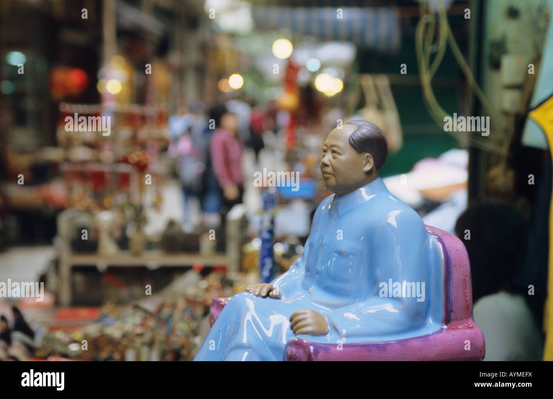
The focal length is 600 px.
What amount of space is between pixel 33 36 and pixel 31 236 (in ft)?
12.6

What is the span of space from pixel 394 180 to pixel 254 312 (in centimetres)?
375

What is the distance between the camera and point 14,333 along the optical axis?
11.9 feet

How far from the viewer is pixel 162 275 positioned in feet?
18.5

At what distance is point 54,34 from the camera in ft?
36.3

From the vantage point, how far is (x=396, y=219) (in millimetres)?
2219

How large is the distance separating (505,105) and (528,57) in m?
0.34

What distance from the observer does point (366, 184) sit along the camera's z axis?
2346mm

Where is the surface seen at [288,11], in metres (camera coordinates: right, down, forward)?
(0.13, -2.09, 6.72)

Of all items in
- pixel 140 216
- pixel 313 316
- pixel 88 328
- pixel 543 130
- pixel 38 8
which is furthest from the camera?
pixel 38 8

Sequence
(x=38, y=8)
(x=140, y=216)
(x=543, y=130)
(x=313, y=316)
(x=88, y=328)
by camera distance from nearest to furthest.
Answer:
(x=313, y=316), (x=543, y=130), (x=88, y=328), (x=140, y=216), (x=38, y=8)

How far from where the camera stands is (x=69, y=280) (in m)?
5.82

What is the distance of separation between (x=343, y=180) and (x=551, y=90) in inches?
65.1

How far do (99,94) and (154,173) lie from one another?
669 cm

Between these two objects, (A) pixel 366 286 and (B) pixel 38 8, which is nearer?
(A) pixel 366 286

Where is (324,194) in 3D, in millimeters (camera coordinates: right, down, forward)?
(565, -60, 7137)

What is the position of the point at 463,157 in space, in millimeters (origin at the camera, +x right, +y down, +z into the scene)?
(1684, -382, 5434)

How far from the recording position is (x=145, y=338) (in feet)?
12.0

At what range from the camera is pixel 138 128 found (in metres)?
5.92

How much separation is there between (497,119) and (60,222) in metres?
4.01

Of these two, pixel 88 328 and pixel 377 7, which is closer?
pixel 88 328

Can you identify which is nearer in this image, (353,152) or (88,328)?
(353,152)

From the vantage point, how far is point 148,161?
571 cm
